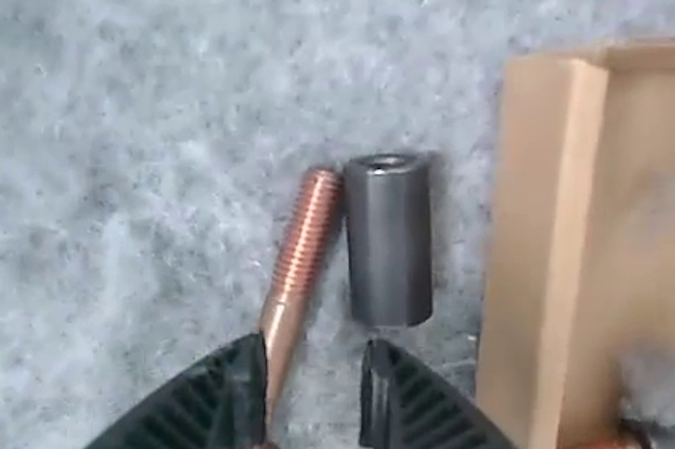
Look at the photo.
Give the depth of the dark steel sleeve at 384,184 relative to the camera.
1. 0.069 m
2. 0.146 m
2.
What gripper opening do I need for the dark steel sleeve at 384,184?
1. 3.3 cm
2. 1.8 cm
2.
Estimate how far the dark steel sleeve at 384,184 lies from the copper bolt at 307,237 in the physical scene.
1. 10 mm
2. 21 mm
2.
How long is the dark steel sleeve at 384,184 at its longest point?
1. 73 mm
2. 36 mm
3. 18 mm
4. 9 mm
2.
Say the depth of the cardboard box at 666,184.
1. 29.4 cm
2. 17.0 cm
2.
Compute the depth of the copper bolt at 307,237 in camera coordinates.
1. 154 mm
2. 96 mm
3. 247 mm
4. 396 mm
1.
